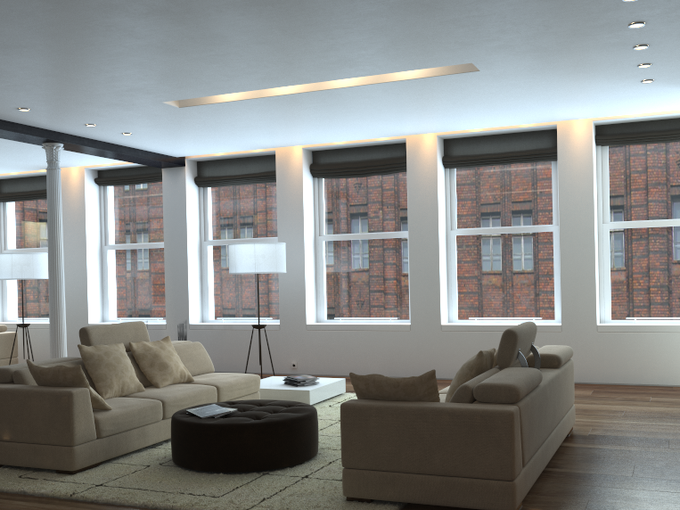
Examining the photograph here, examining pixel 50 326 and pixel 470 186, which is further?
pixel 470 186

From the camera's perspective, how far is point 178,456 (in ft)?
17.7

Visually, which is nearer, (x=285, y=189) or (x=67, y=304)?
(x=285, y=189)

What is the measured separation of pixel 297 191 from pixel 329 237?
76 cm

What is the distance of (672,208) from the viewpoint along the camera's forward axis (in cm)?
899

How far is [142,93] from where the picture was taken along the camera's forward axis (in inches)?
283

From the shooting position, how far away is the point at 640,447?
5.75 meters

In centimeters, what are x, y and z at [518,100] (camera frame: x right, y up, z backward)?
(176, 152, -780)

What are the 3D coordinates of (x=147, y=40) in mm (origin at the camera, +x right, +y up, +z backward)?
(-1348, 1500, -5614)

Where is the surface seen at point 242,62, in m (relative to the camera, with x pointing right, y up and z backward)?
(-0.76, 1.50, -6.24)

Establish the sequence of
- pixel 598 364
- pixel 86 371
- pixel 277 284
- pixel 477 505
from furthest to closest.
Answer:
1. pixel 277 284
2. pixel 598 364
3. pixel 86 371
4. pixel 477 505

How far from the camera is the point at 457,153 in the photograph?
391 inches

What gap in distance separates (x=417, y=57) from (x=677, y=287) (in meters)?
4.64

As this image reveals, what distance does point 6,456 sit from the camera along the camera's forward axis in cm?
552

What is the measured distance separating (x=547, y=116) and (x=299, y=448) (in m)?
5.02

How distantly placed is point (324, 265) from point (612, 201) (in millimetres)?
3776

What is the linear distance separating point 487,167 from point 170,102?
4090 millimetres

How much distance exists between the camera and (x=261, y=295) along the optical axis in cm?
1107

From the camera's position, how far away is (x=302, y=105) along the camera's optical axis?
7.85 metres

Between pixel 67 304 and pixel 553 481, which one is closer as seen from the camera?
pixel 553 481

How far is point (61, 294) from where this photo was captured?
358 inches

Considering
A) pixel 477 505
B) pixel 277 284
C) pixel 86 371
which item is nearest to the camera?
pixel 477 505

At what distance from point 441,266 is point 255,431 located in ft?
16.4
